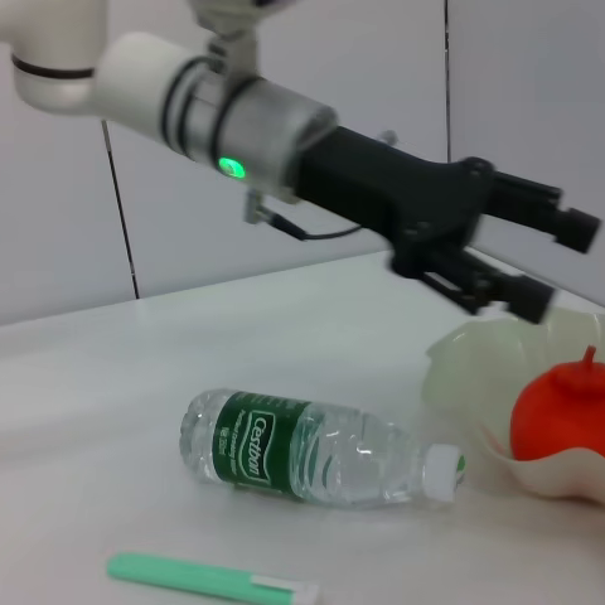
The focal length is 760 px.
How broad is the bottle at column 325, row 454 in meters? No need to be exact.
0.06 m

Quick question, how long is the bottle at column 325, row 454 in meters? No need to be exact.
0.18 m

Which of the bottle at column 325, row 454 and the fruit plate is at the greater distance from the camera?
The fruit plate

